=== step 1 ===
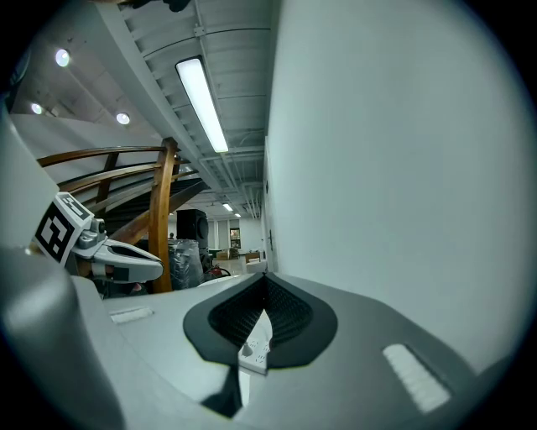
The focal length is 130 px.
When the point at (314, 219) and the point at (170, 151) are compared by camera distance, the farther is the point at (170, 151).
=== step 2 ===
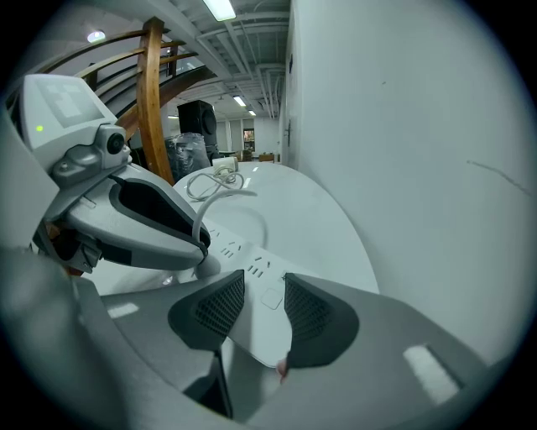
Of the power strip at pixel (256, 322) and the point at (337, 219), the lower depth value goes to the power strip at pixel (256, 322).
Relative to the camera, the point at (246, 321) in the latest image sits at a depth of 86 millimetres.
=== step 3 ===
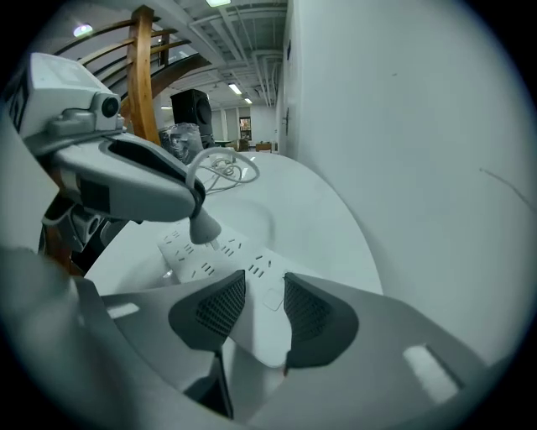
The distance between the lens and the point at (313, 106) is 417 millimetres.
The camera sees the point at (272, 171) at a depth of 437 millimetres.
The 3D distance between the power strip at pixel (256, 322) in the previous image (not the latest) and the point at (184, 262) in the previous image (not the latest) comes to 74 millimetres.
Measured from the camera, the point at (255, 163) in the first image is 2179 millimetres away.
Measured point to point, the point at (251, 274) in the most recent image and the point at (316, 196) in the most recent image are 238 millimetres apart.
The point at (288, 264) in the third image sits 132 millimetres from the camera.
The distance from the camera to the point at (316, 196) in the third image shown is 294 millimetres.
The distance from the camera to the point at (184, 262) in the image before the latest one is 78 millimetres.
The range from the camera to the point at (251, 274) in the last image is 125 millimetres.
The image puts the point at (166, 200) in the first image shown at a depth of 1190 millimetres.
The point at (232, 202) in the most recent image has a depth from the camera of 282 millimetres.
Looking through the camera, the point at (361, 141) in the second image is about 188 millimetres away.
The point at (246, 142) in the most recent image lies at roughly 4577 millimetres from the camera.
